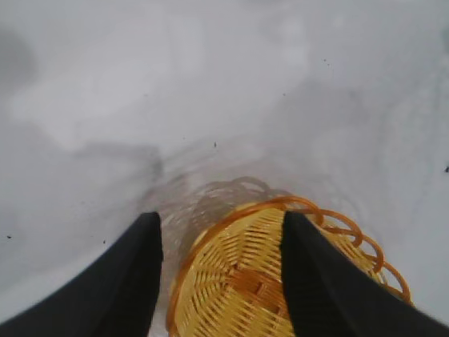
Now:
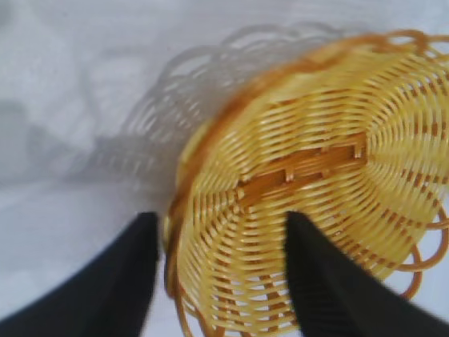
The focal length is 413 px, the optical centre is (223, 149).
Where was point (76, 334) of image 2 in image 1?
on the gripper
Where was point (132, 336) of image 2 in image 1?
on the gripper
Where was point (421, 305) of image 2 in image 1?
on the gripper
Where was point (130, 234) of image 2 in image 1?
on the gripper
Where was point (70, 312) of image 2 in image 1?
on the gripper
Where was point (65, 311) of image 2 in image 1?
on the gripper
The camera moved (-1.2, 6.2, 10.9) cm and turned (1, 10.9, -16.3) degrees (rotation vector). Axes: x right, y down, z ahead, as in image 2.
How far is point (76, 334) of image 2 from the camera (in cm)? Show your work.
Match in image 1: it moves with the camera, so can't triangulate
Depth by eye ≈ 7.6 cm
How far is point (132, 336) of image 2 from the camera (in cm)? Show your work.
Match in image 1: it moves with the camera, so can't triangulate
Depth by eye ≈ 11.8 cm
